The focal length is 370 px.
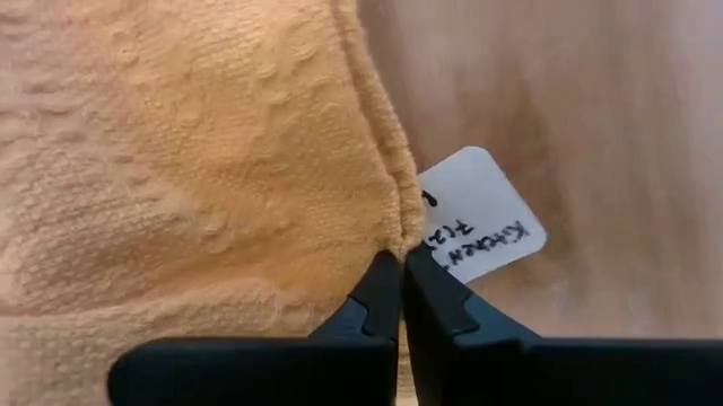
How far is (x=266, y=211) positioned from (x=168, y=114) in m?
0.042

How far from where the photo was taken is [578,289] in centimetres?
10.1

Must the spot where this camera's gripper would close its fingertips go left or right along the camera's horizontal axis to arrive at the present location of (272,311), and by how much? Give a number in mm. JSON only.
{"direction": "left", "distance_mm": 38}

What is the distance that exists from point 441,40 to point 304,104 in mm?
41

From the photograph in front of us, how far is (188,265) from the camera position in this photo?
116 mm

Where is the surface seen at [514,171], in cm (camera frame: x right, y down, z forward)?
(4.1, -0.9, 9.9)

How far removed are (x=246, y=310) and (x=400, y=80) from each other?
3.24 inches

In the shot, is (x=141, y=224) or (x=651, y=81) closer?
(x=651, y=81)

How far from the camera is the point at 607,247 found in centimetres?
9.7

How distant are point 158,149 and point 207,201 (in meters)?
0.023

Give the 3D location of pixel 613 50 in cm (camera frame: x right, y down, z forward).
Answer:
(6.0, -3.8, 8.7)

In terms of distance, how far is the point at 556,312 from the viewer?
10.4cm

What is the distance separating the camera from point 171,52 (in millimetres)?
109

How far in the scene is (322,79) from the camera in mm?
104

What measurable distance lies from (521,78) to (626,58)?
24 millimetres

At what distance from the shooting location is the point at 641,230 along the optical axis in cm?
9.4

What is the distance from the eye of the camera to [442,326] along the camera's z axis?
2.52 inches

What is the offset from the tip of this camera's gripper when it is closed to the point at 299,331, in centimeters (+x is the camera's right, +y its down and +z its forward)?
(-3.0, 1.9, 0.1)

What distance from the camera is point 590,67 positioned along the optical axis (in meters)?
0.089

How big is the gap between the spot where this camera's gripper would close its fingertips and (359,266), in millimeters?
12

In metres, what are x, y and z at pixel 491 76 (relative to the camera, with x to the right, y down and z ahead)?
(0.033, -0.034, 0.095)

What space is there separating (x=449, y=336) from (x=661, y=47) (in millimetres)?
84

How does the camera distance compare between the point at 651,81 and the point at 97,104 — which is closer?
the point at 651,81
